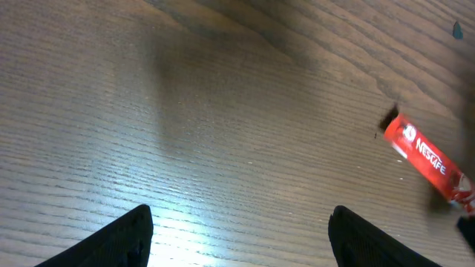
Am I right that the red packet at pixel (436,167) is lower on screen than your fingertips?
No.
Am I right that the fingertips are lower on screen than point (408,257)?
No.
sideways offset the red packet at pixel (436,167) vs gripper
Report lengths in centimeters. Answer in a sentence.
Taken left-right from the claw, the red packet at pixel (436,167) is located 19 centimeters right.
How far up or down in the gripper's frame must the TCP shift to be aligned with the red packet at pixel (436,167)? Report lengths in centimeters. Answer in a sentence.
The up/down offset of the red packet at pixel (436,167) from the tool axis, in the end effector's frame, is 6 centimeters down.
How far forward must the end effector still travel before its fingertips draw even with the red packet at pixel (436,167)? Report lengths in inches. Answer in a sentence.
The forward offset of the red packet at pixel (436,167) from the gripper's fingertips along the gripper's pointing direction is 5 inches.
